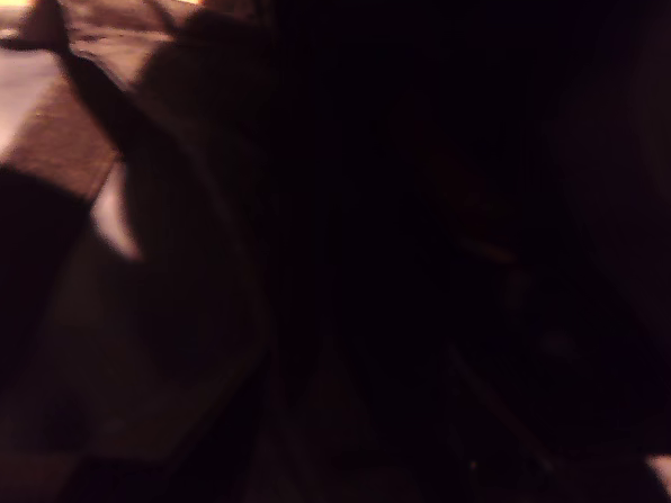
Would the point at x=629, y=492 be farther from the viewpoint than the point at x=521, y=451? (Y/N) N.
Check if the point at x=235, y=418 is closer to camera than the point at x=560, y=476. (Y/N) N.
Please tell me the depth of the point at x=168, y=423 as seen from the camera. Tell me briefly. Roughly 9 cm from the viewpoint.
